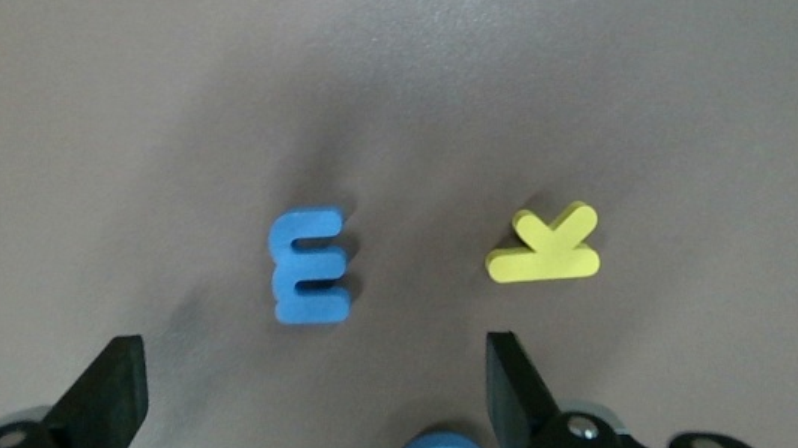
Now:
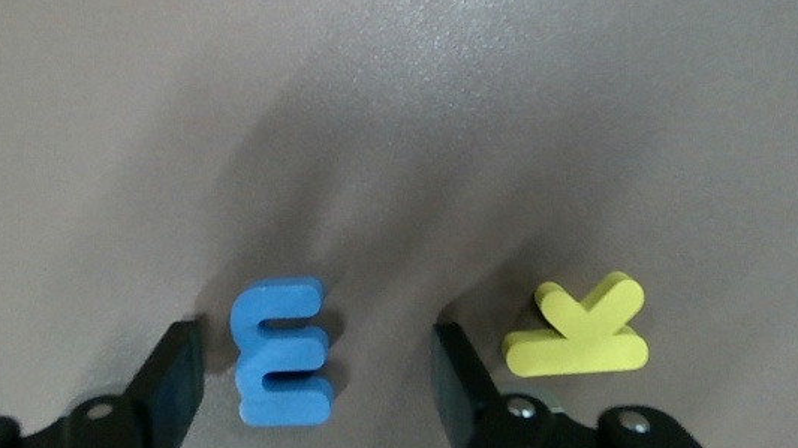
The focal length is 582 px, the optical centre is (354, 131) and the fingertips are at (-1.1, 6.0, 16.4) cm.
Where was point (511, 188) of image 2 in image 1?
[494, 134]
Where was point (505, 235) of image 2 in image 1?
[489, 173]
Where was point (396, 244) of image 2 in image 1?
[402, 180]
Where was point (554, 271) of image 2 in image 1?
[528, 201]
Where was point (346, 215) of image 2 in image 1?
[362, 155]
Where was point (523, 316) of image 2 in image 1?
[502, 236]
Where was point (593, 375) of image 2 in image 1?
[556, 280]
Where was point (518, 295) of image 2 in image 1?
[499, 219]
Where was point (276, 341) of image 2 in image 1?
[305, 256]
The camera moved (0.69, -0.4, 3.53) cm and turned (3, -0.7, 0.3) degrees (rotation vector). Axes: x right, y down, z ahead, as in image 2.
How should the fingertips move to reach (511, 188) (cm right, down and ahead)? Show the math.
In image 1: (494, 134)
Lens distortion: small
With the camera's turn undone = (494, 134) rotated by (-3, 0.7, -0.3) degrees = (502, 164)
Parallax in y = 164 − 188 = -24 px
Pixels from centre = 164 − 131 = 33 px
Depth = (focal length × move down − pixels from centre × move ahead) / parallax = (582 × (-0.4) − 33 × 3.53) / (-24) = (-232.8 − 116.49) / (-24) = -349.29 / (-24) = 14.6 cm
Right of the camera = (x − centre x) × depth / focal length = (511 − 354) × 14.6 / 582 = 3.9 cm
Down from the camera = (y − centre y) × depth / focal length = (188 − 131) × 14.6 / 582 = 1.4 cm
Offset = (right, down, depth) − fingertips = (3.9, 1.4, 14.6) − (-1.1, 6.0, 16.4) = (5.0, -4.6, -1.8) cm
Between the fingers? no
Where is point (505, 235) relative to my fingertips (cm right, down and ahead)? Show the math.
In image 1: (489, 173)
Lens distortion: small
With the camera's turn undone = (489, 173) rotated by (-3, 0.7, -0.3) degrees = (498, 203)
Parallax in y = 203 − 235 = -32 px
Pixels from centre = 203 − 131 = 72 px
Depth = (focal length × move down − pixels from centre × move ahead) / parallax = (582 × (-0.4) − 72 × 3.53) / (-32) = (-232.8 − 254.16) / (-32) = -486.96 / (-32) = 15.2 cm
Right of the camera = (x − centre x) × depth / focal length = (505 − 354) × 15.2 / 582 = 3.9 cm
Down from the camera = (y − centre y) × depth / focal length = (235 − 131) × 15.2 / 582 = 2.7 cm
Offset = (right, down, depth) − fingertips = (3.9, 2.7, 15.2) − (-1.1, 6.0, 16.4) = (5.0, -3.3, -1.2) cm
Between the fingers? no
